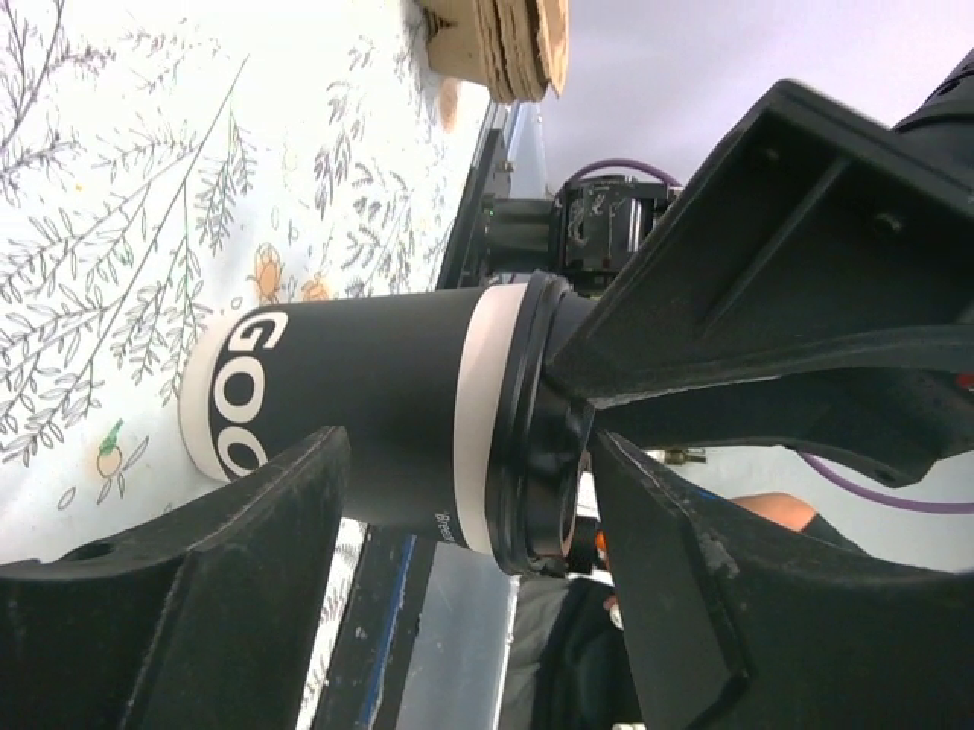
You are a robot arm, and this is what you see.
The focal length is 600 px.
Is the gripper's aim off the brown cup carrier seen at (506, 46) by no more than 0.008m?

No

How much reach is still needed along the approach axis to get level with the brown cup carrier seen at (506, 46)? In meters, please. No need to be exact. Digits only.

0.26

